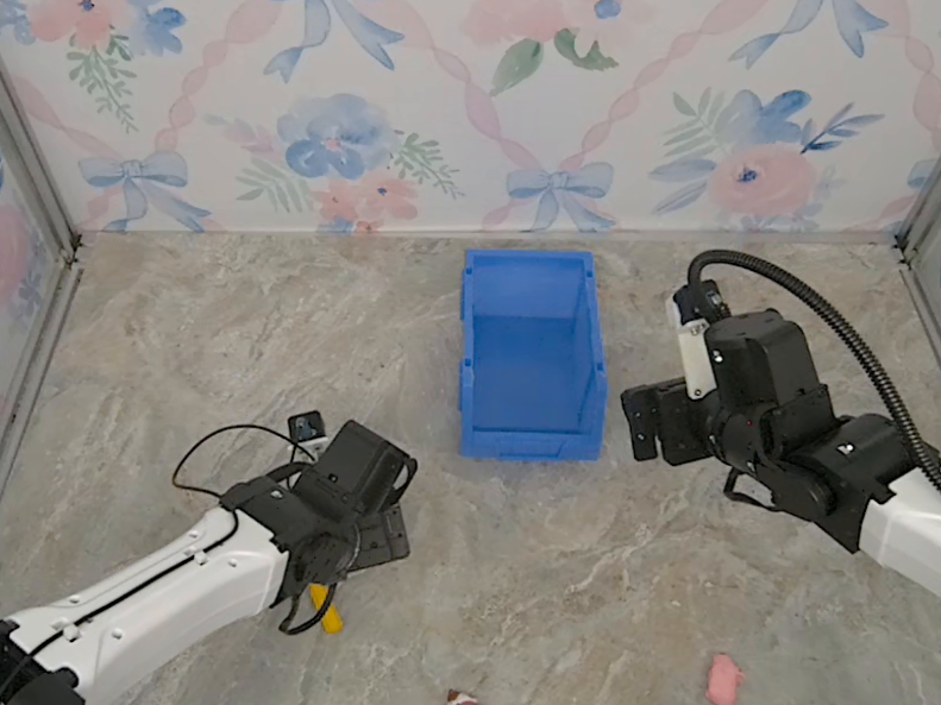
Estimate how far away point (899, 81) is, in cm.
106.7
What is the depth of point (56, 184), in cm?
118.9
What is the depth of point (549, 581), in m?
0.920
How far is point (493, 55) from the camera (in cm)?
105.1
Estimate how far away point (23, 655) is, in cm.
45.0
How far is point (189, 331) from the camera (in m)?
1.129
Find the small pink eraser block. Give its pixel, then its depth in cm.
(725, 679), 83.7 cm
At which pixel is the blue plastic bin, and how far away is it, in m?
(515, 306), 1.112 m
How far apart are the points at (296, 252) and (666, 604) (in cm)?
65.2
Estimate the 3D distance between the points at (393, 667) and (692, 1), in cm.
78.0
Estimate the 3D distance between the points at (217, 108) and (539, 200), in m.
0.441
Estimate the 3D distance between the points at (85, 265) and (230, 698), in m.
0.643
